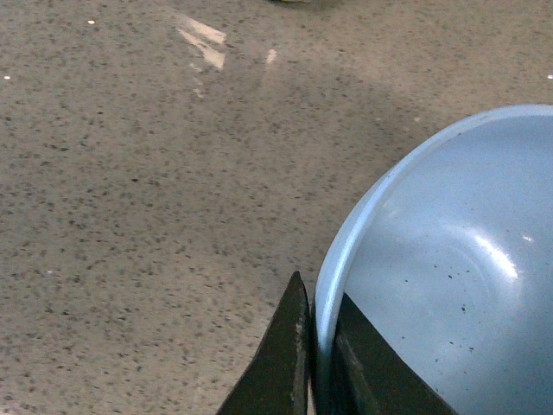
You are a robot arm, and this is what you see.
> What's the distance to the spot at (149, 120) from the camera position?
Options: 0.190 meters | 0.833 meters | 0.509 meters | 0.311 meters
0.190 meters
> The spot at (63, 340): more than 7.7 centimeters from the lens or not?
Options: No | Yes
Yes
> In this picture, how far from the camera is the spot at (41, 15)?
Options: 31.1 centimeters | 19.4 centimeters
19.4 centimeters
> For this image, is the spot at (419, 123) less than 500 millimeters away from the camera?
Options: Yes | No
Yes
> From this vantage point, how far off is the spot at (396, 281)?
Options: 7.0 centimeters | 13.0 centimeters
13.0 centimeters
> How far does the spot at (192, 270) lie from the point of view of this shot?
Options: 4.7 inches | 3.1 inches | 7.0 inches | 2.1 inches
7.0 inches
